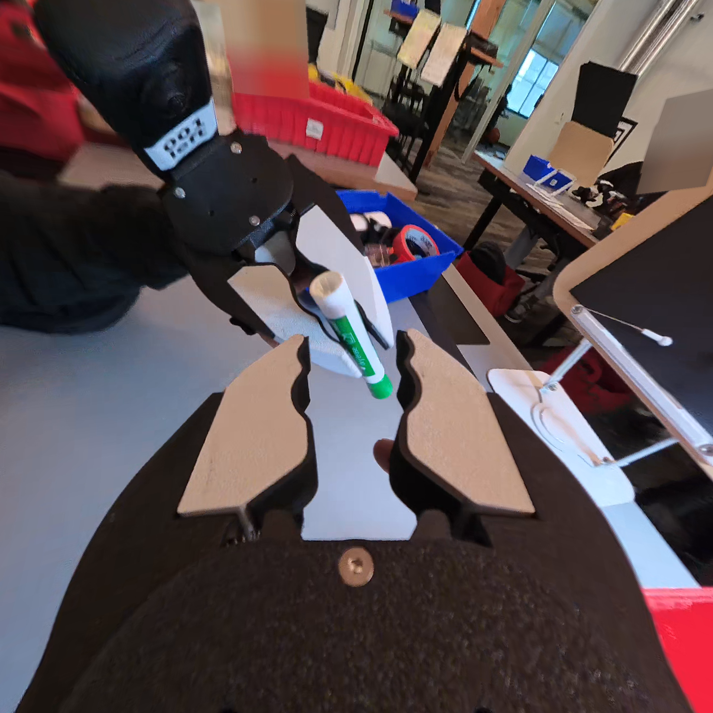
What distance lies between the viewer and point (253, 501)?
0.207 feet

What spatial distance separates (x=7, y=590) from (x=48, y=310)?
0.740ft

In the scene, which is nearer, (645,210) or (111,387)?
(111,387)

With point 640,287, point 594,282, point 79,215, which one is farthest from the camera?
point 594,282

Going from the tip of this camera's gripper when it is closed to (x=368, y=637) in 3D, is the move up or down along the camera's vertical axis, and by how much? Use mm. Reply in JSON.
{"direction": "down", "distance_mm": 48}

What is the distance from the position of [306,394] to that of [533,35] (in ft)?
20.637

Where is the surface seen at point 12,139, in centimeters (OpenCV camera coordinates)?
(-63.4, -39.9, 55.2)

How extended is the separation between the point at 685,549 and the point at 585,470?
1.597 metres

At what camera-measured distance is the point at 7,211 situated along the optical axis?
23.1 cm

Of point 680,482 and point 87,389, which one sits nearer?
point 87,389

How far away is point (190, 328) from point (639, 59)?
584.7 centimetres

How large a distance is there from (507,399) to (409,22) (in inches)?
152.24

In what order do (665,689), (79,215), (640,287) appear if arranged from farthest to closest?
1. (640,287)
2. (79,215)
3. (665,689)

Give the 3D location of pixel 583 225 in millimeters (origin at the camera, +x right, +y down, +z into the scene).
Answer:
(1179, -676, 1550)

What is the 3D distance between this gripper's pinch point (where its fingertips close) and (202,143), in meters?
0.135

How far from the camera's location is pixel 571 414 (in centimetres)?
50.1

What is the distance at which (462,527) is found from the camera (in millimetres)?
64

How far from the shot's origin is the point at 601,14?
3.374 m

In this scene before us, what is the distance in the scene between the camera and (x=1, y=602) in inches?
7.53

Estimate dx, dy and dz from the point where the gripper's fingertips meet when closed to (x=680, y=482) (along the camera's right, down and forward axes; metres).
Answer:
(1.093, 0.434, 0.866)

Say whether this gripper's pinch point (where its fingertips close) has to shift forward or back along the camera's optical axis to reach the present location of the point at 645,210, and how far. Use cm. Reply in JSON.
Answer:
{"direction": "forward", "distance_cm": 23.4}

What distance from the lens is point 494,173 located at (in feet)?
6.118

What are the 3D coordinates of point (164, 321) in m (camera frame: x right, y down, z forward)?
(-0.235, -0.042, 0.366)

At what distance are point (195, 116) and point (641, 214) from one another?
1.655ft

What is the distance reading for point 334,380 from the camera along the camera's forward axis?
0.392 m

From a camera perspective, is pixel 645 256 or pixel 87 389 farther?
pixel 645 256

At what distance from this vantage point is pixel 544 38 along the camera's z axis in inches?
161.47
